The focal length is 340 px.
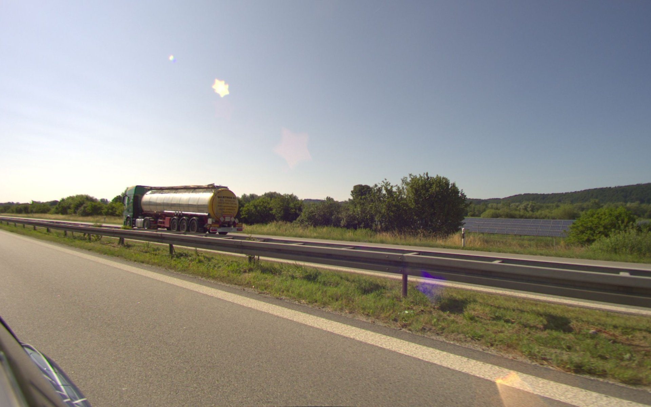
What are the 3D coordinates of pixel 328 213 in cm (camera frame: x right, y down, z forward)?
(78, 108, 3382)

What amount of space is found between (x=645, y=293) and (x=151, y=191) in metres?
30.1

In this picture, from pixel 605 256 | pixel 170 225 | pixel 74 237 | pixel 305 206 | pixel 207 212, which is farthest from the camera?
pixel 305 206

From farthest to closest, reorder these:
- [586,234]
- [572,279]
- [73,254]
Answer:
[586,234] → [73,254] → [572,279]

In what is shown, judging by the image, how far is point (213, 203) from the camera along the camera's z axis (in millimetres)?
20861

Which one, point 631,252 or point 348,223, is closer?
point 631,252

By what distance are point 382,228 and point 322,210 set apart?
6598mm

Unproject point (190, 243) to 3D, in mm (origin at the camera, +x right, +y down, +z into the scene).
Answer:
(-3558, 1074, 9223)

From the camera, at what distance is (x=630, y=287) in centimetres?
352

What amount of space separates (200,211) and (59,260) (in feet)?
40.7

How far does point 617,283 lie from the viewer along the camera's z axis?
3.59m

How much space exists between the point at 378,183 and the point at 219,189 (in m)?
14.0

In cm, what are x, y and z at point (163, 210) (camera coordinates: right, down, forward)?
(-1180, 59, 2547)

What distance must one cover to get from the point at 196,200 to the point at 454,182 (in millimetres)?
19652

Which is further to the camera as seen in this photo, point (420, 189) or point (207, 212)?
point (420, 189)

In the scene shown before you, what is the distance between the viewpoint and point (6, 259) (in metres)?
10.2

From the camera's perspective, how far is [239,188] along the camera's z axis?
20606mm

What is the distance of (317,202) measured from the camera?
34765mm

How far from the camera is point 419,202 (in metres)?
27.3

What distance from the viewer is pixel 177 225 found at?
24659mm

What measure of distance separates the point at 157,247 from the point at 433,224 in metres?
21.3

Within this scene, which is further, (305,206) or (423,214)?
(305,206)

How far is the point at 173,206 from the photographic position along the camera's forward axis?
2477cm
